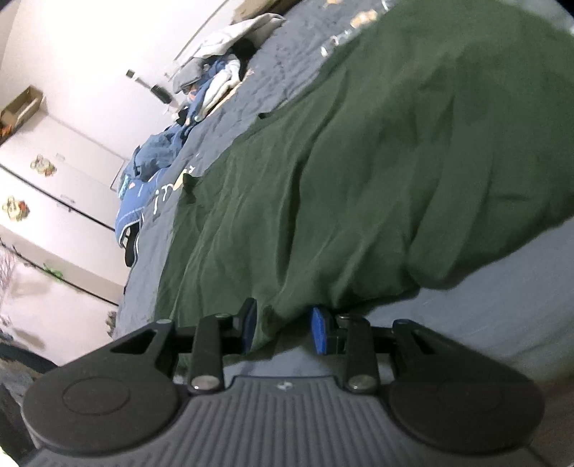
What depth does the camera see the spot at (475, 291) at in inches? Leave out the unit. Answer: 4.0
Answer this for the image: the spot at (95, 325) closer to the camera than the spot at (462, 330)? Answer: No
Estimate the distance between the camera and the spot at (378, 197). Answer in inches. Leave out the unit. Answer: 5.5
From this vantage point, how far off is the spot at (141, 271) in inches? Leave out the unit. Answer: 22.4
Range to the spot at (376, 120) in inches? Leave out the unit. Answer: 5.7
Could you estimate how far the spot at (196, 37) is from the camera in inches? Leave out the unit. Answer: 51.4
